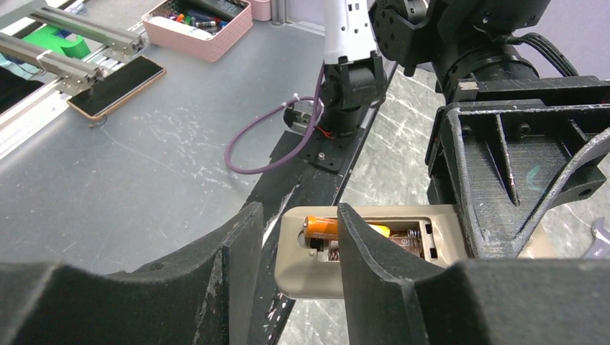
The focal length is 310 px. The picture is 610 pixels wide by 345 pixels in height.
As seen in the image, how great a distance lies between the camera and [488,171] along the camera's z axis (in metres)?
0.156

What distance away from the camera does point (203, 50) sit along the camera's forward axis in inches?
24.97

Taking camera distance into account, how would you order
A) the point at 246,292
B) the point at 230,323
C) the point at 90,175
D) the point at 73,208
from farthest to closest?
the point at 90,175, the point at 73,208, the point at 246,292, the point at 230,323

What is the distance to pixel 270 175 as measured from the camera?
0.492 meters

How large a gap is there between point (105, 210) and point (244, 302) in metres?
0.433

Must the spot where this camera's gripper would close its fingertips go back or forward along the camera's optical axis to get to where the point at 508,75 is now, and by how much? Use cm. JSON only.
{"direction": "forward", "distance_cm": 4.4}

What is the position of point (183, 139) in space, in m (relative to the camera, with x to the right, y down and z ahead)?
(-0.216, -0.053, 0.527)

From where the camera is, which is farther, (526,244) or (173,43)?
(173,43)

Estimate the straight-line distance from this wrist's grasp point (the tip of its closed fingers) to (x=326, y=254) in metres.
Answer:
0.026

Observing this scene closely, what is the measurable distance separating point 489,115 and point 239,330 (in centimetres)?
15.4

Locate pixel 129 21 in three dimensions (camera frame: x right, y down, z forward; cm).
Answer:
(-45.0, -37.0, 76.5)

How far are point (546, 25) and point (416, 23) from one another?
47.4 cm

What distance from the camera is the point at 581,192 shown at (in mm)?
192

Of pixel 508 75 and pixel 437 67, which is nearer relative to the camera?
pixel 508 75

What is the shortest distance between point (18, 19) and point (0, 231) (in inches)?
19.55

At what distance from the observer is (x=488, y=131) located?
0.542ft

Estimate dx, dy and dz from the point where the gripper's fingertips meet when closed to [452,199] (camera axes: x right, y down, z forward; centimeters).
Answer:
(8.9, -0.2, 3.4)

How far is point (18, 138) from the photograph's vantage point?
0.512 metres

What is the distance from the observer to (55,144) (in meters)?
0.509

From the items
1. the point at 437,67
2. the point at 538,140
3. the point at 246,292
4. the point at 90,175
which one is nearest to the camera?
the point at 246,292

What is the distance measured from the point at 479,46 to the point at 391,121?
368 mm

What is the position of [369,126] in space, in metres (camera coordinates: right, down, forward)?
(0.107, -0.081, 0.571)

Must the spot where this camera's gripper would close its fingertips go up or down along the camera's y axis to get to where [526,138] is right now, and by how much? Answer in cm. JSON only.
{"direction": "up", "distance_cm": 3.6}

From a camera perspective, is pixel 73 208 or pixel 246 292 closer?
pixel 246 292

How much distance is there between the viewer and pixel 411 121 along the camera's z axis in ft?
1.928

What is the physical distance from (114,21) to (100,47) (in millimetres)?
158

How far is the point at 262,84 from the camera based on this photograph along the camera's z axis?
24.25 inches
